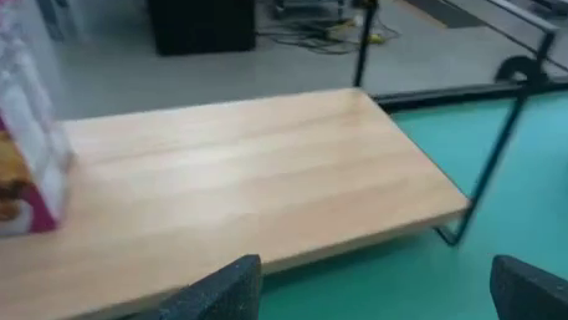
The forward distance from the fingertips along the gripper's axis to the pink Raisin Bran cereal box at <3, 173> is 116 mm.
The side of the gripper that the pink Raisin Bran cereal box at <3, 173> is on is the left.
